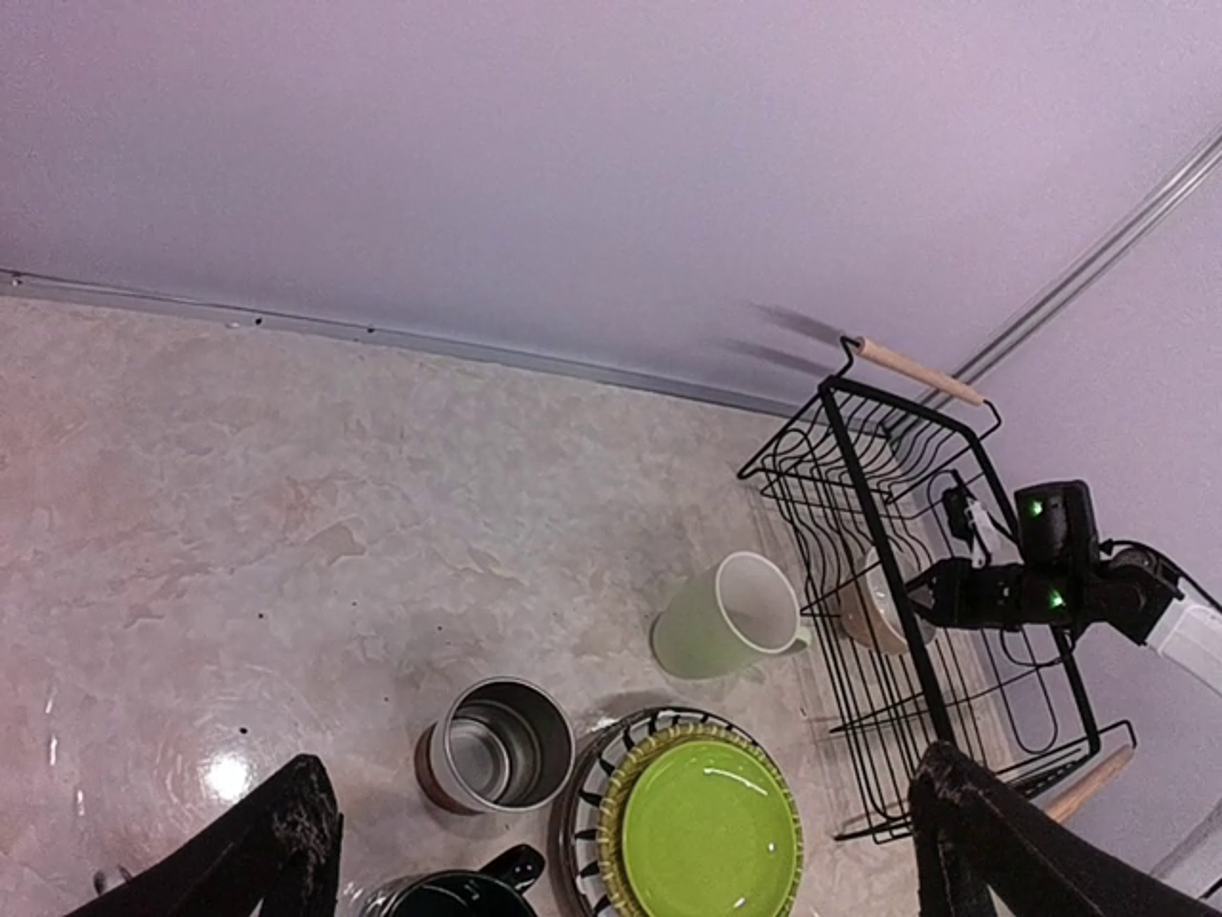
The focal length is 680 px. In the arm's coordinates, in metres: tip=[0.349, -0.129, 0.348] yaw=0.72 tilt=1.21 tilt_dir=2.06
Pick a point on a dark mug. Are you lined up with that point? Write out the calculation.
Dark mug: at (461, 893)
Where the gripper would land if it went straight down: (322, 869)
Error right in the picture ≈ 0.059 m
Error up in the picture ≈ -0.006 m
Picture right, in the arm's axes = (cos(yaw), sin(yaw)) = (cos(0.72), sin(0.72)) = (0.752, 0.659)
Picture up, in the arm's axes = (-sin(yaw), cos(yaw)) = (-0.659, 0.752)
Move = error right · picture right + error up · picture up = 0.059 · (0.752, 0.659) + (-0.006) · (-0.659, 0.752) = (0.048, 0.034) m
Target = tip + move = (0.349, -0.129) + (0.048, 0.034) = (0.397, -0.095) m
Distance to move = √(0.048² + 0.034²) = 0.059 m
Lined up (within 0.02 m)? 0.059 ≥ 0.02, so no
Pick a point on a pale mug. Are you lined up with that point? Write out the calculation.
Pale mug: at (732, 635)
Where the gripper would land if it went straight down: (322, 869)
Error right in the picture ≈ 0.237 m
Error up in the picture ≈ 0.174 m
Picture right, in the arm's axes = (cos(yaw), sin(yaw)) = (cos(0.72), sin(0.72)) = (0.752, 0.659)
Picture up, in the arm's axes = (-sin(yaw), cos(yaw)) = (-0.659, 0.752)
Move = error right · picture right + error up · picture up = 0.237 · (0.752, 0.659) + 0.174 · (-0.659, 0.752) = (0.064, 0.287) m
Target = tip + move = (0.349, -0.129) + (0.064, 0.287) = (0.413, 0.158) m
Distance to move = √(0.064² + 0.287²) = 0.294 m
Lined up (within 0.02 m)? 0.294 ≥ 0.02, so no
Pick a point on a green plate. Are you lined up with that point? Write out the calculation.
Green plate: at (711, 816)
Where the gripper would land if it went straight down: (322, 869)
Error right in the picture ≈ 0.253 m
Error up in the picture ≈ 0.057 m
Picture right, in the arm's axes = (cos(yaw), sin(yaw)) = (cos(0.72), sin(0.72)) = (0.752, 0.659)
Picture up, in the arm's axes = (-sin(yaw), cos(yaw)) = (-0.659, 0.752)
Move = error right · picture right + error up · picture up = 0.253 · (0.752, 0.659) + 0.057 · (-0.659, 0.752) = (0.153, 0.210) m
Target = tip + move = (0.349, -0.129) + (0.153, 0.210) = (0.502, 0.081) m
Distance to move = √(0.153² + 0.210²) = 0.260 m
Lined up (within 0.02 m)? 0.260 ≥ 0.02, so no
